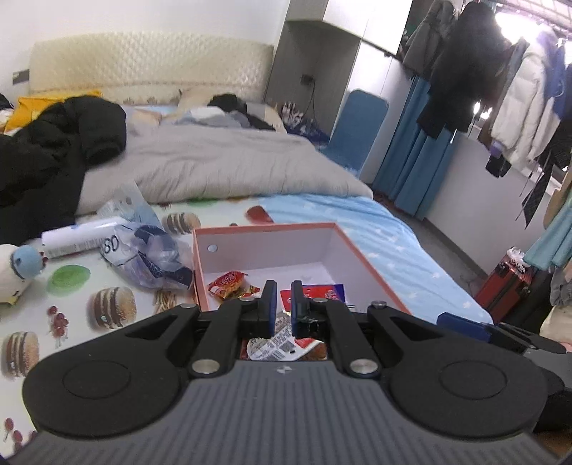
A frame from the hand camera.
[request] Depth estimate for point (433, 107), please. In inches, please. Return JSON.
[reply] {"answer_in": 45.1}
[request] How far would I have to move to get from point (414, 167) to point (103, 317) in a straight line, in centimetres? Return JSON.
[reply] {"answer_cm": 234.8}
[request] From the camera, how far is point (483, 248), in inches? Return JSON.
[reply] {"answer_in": 69.9}
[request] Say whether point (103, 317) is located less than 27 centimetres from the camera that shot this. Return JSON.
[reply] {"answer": false}
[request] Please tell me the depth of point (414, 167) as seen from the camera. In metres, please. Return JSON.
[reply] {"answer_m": 2.107}
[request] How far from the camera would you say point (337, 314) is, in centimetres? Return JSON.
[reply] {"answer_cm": 9.1}
